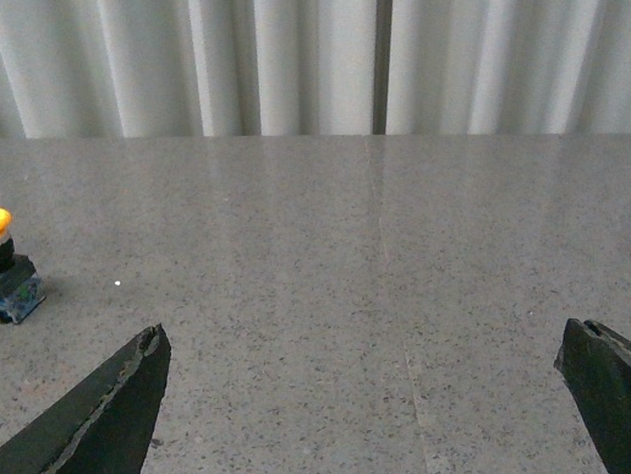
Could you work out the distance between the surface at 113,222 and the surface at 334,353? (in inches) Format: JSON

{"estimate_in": 10.9}

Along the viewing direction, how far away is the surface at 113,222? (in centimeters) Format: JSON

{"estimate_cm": 47.8}

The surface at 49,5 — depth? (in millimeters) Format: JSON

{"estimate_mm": 638}

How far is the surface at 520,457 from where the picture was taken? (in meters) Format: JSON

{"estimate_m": 0.259}

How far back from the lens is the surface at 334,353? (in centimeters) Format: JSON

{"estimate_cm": 32.4}

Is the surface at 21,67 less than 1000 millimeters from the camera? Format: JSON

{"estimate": true}

